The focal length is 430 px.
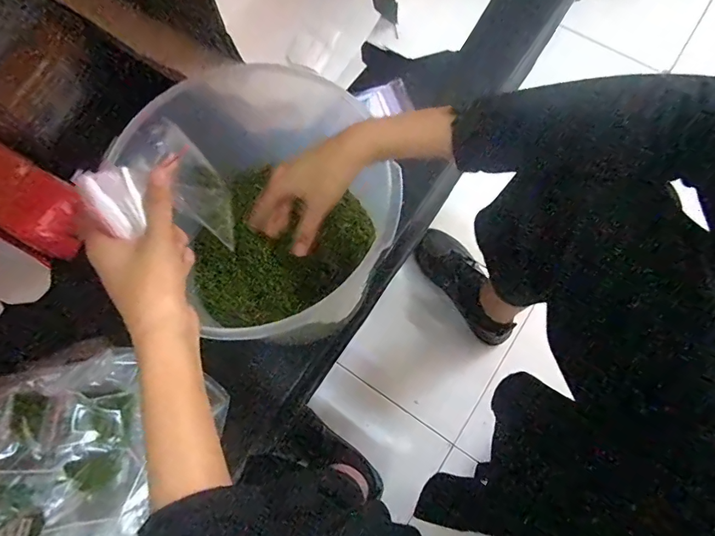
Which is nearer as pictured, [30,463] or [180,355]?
[180,355]

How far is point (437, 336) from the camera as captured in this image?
0.784 m

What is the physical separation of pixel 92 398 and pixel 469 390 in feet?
1.867

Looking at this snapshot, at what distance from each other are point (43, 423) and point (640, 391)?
0.629m

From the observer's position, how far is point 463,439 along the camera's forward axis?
0.717 meters

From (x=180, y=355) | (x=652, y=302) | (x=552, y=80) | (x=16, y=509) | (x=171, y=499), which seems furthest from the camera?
(x=552, y=80)

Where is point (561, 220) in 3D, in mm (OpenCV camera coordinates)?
(173, -41, 362)

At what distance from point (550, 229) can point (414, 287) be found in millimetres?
441

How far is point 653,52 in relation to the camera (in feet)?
3.450

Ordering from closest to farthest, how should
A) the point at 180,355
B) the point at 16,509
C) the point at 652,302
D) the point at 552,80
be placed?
1. the point at 180,355
2. the point at 652,302
3. the point at 16,509
4. the point at 552,80

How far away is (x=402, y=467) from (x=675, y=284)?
513mm

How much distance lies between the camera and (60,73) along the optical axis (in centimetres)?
74.4

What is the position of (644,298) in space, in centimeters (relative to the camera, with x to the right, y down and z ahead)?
(23.6, 2.5, 35.2)

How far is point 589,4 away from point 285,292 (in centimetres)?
101.6

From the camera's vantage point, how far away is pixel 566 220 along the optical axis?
1.183ft

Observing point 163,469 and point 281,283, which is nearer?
point 163,469

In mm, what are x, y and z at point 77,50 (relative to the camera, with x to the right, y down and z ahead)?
(-493, -382, 752)

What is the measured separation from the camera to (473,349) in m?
0.773

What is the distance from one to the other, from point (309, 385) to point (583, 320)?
0.346 metres

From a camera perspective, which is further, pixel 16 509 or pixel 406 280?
pixel 406 280

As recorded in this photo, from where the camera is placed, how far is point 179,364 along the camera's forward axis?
0.849 ft

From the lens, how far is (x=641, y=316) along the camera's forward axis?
35.8cm

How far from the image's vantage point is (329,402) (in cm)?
73.4
